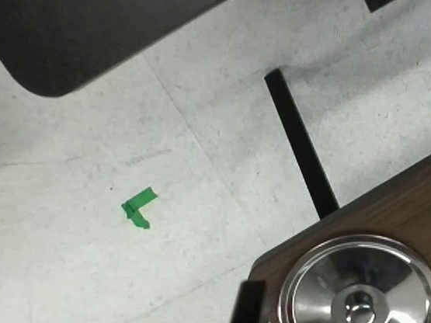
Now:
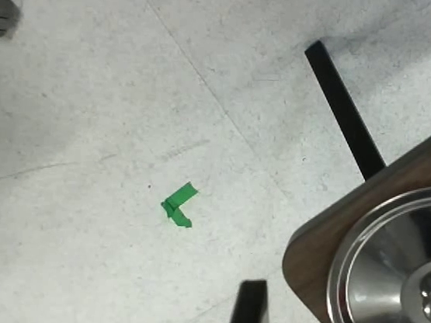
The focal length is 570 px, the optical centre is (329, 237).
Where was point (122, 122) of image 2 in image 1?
[89, 127]
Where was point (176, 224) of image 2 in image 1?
[135, 224]
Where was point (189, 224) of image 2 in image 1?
[147, 225]
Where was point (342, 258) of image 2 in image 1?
[291, 279]
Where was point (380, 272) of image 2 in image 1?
[317, 291]
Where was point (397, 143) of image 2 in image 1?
[343, 164]
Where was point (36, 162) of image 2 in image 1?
[2, 159]
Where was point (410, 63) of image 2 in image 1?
[359, 94]
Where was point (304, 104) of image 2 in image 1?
[262, 123]
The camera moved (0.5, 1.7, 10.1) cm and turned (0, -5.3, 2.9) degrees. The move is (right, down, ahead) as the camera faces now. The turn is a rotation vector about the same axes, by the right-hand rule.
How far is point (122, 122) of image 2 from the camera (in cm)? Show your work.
Same point in image 1: (89, 127)
Lens distortion: small
With the camera's turn undone = (89, 127) rotated by (0, 5.3, -2.9) degrees = (144, 141)
Disparity in x = 144 − 122 = 22 px
Pixels from centre = 144 − 329 = -185 px
Depth = (focal length × move right − pixels from centre × move ahead) ÷ disparity = (570 × 0.5 − (-185) × 10.1) ÷ 22 = (285 − (-1868.5)) ÷ 22 = 2153.5 ÷ 22 = 97.9 cm
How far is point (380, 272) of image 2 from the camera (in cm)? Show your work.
Same point in image 1: (317, 291)
Lens distortion: small
With the camera's turn undone = (317, 291) rotated by (0, 5.3, -2.9) degrees = (373, 290)
Disparity in y = 290 − 272 = 18 px
Pixels from centre = 290 − 237 = 53 px
Depth = (focal length × move down − pixels from centre × move ahead) ÷ disparity = (570 × 1.7 − 53 × 10.1) ÷ 18 = (969 − 535.3) ÷ 18 = 433.7 ÷ 18 = 24.1 cm
